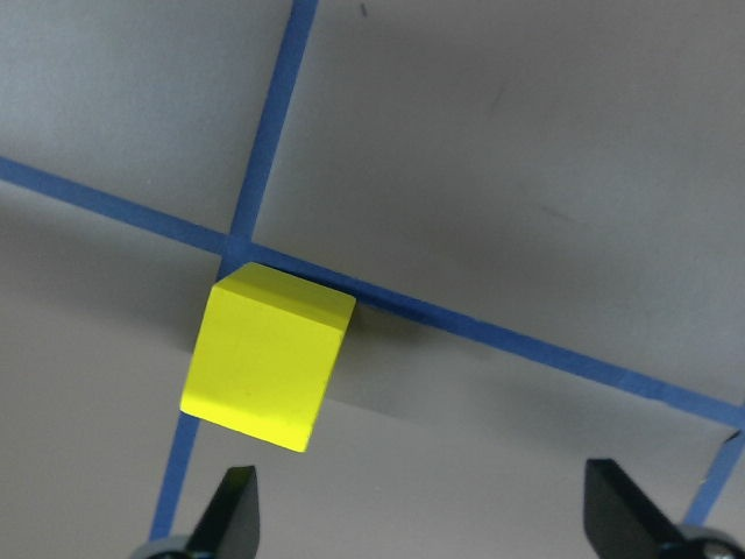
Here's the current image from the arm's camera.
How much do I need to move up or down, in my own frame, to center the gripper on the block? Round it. 4 centimetres up
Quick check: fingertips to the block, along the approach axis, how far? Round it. 3 centimetres
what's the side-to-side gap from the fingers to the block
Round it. 5 centimetres left
